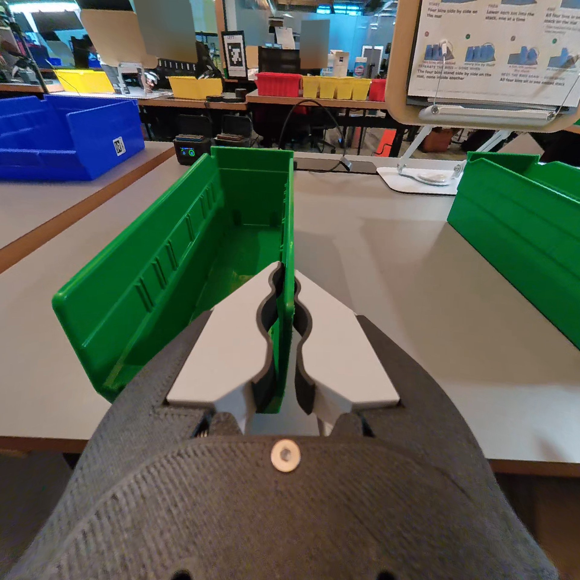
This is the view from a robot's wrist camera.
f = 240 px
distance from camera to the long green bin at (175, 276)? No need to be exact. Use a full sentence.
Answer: The picture puts the long green bin at (175, 276) at a depth of 200 mm.
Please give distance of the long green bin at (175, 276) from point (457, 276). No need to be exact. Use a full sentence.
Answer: A straight line from the long green bin at (175, 276) to point (457, 276) would be 316 mm long.
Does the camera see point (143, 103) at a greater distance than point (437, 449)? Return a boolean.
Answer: true
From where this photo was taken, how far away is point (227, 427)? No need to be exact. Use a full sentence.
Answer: Point (227, 427) appears at a camera distance of 58 mm.
